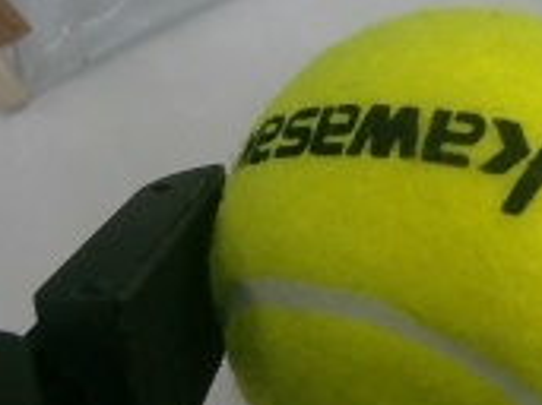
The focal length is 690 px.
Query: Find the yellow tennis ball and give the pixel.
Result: x=473, y=264
